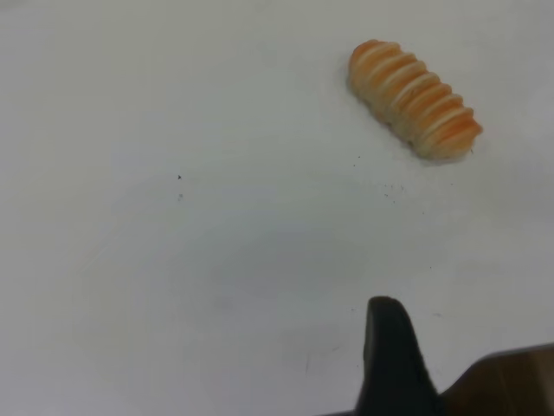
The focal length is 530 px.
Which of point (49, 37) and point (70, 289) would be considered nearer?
point (70, 289)

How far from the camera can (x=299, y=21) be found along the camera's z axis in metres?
0.58

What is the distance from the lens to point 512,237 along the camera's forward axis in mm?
451

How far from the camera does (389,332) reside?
0.342 feet

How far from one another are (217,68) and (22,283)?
280mm

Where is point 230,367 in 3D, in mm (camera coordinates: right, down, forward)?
(-41, 120, 417)

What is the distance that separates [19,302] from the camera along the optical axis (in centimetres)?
45.3

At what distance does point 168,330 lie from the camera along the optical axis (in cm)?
43.3

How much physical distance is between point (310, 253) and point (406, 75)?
0.610 ft

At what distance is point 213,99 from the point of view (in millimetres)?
538

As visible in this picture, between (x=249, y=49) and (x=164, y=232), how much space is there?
22.3 cm

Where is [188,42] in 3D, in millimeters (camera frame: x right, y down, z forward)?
(-102, -185, 574)

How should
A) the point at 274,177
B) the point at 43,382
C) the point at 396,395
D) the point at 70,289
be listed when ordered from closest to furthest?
the point at 396,395
the point at 43,382
the point at 70,289
the point at 274,177

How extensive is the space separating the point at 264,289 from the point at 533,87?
1.075ft

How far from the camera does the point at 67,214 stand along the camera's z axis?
1.602 feet

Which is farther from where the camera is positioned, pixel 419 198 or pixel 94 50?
pixel 94 50

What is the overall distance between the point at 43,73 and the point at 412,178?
397 millimetres

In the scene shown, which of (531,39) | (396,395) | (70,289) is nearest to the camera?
(396,395)

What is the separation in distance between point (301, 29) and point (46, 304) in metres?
0.37

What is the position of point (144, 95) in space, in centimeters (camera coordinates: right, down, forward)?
(-14.1, -12.2, 54.5)

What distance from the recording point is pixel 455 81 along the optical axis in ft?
1.74

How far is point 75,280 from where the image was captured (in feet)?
1.50

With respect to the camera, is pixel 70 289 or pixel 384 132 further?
pixel 384 132
